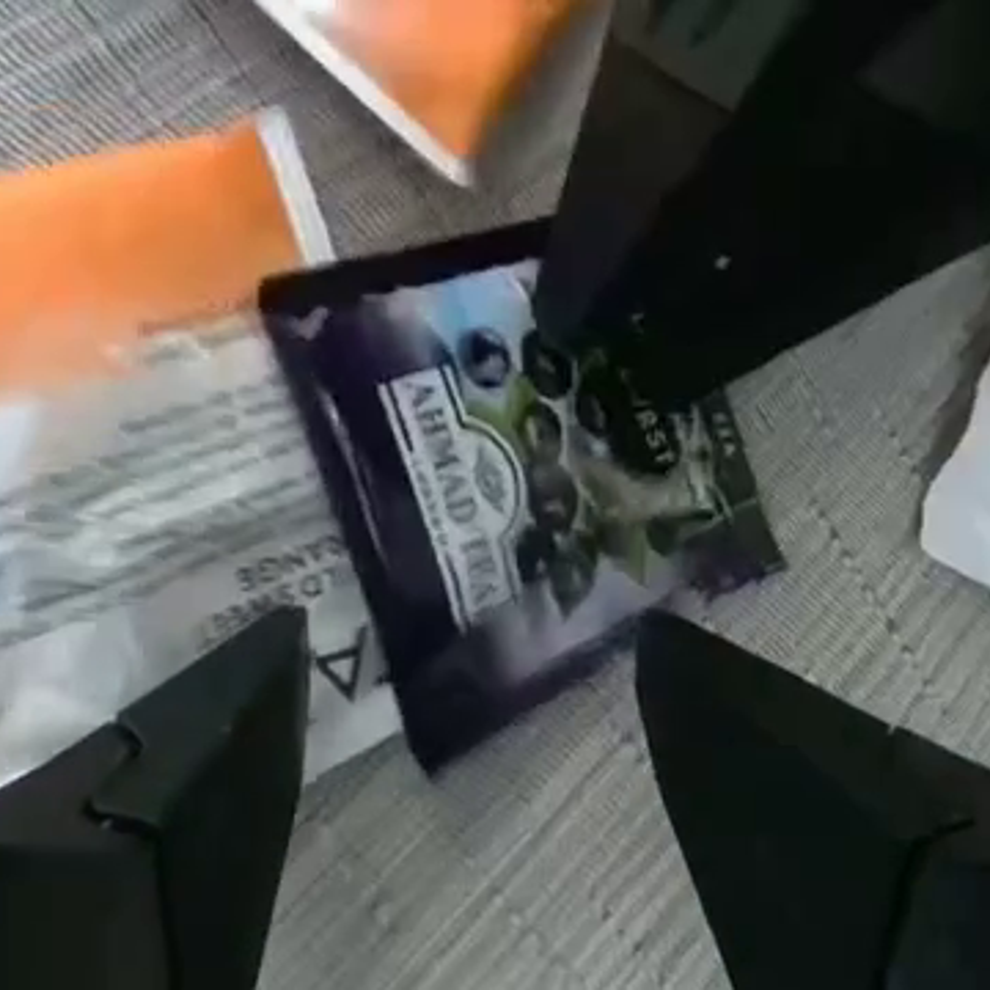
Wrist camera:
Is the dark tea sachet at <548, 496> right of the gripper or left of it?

right

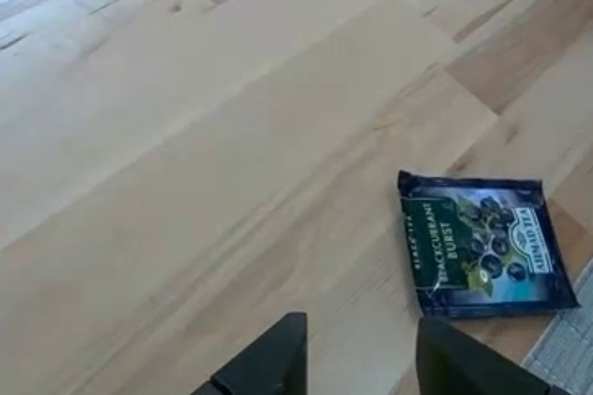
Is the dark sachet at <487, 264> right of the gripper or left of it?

right

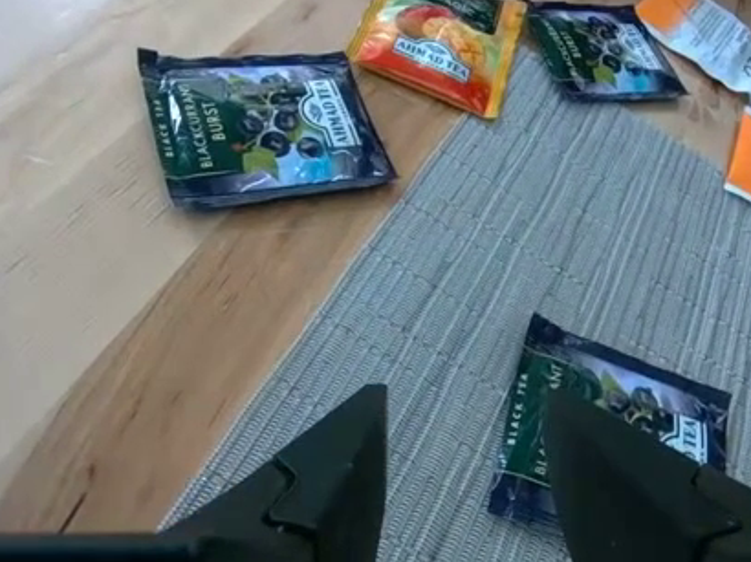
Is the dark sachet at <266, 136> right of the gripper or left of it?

left

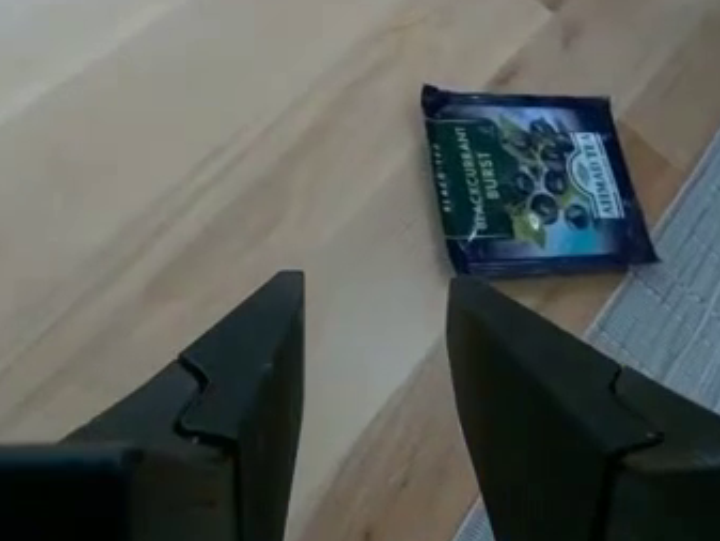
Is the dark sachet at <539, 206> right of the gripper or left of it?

right

